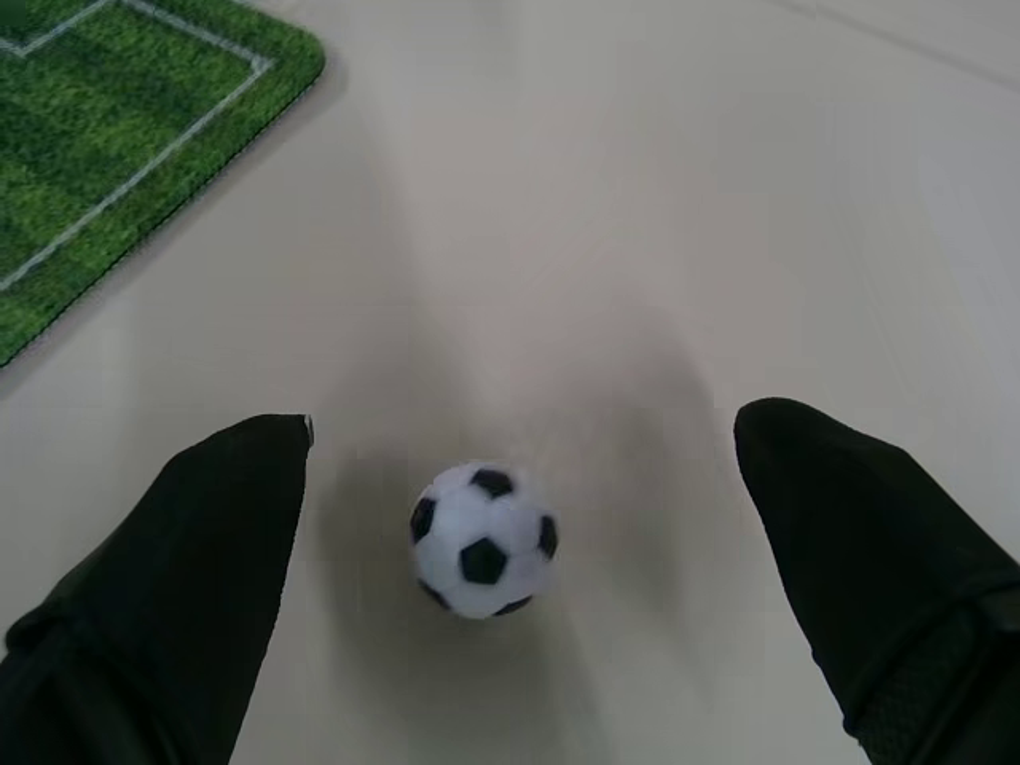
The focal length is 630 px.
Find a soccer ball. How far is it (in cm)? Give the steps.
Location: (483, 542)
Endpoints: (430, 486), (528, 599)
Size in pixels = √((528 − 430)² + (599 − 486)²) = 150 px
Actual size ≈ 2.3 cm
Distance = focal length × actual size ÷ size in pixels = 630 × 2.3 ÷ 150 = 9.7 cm
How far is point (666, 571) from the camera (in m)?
0.109
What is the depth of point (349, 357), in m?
0.125
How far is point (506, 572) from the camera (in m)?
0.093
